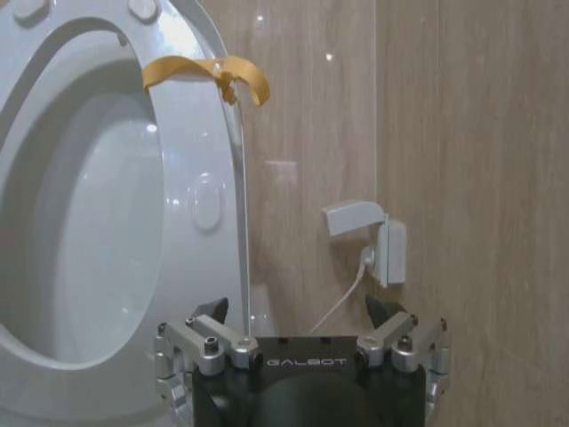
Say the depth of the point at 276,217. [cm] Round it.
62 cm
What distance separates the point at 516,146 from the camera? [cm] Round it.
31 cm
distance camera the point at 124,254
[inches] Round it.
15 in
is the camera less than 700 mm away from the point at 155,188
Yep
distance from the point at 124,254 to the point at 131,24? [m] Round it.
0.22 m
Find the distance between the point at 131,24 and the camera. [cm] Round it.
34 cm
